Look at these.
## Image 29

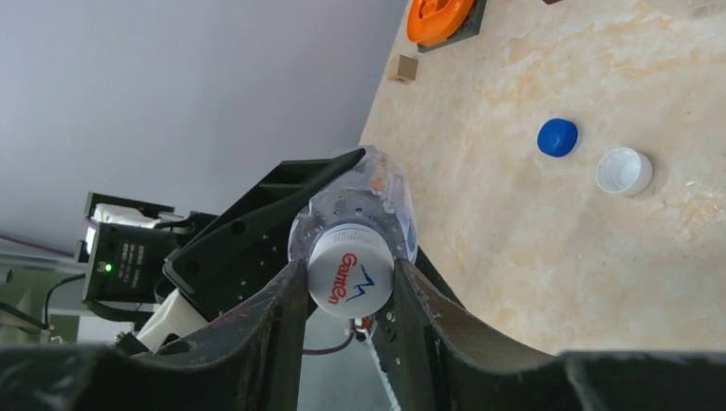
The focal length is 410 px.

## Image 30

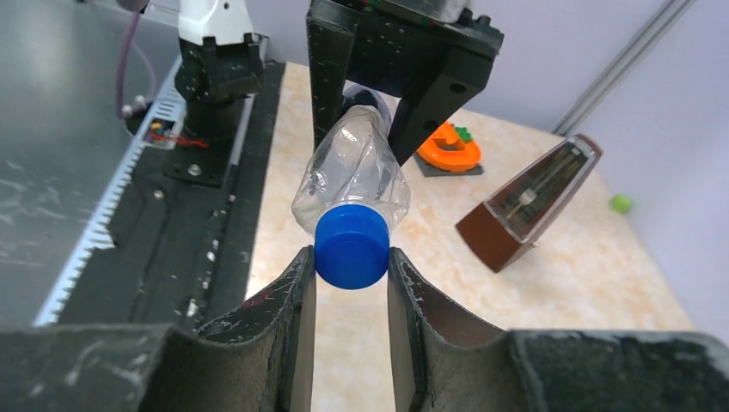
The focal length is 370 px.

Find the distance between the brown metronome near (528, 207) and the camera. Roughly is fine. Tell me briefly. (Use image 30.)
Estimated at 0.48 metres.
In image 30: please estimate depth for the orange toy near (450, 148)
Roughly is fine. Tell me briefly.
It's about 0.67 metres away.
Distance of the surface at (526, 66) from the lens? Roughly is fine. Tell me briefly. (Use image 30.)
The camera is 0.80 metres from the surface at (526, 66).
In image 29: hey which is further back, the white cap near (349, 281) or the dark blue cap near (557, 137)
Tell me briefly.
My answer is the dark blue cap.
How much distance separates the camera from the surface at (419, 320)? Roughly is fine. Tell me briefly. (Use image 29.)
Somewhere near 0.09 metres.
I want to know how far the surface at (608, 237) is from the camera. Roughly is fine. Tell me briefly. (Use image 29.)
The surface at (608, 237) sits about 0.28 metres away.
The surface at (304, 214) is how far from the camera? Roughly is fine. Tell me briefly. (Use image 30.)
Somewhere near 0.18 metres.
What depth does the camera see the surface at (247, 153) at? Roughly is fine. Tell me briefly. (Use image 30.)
It's roughly 0.53 metres from the lens.
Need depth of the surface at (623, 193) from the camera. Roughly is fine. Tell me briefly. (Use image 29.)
Depth: 0.27 metres.
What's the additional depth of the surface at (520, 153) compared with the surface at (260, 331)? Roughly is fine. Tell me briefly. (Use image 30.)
The gap is 0.69 metres.
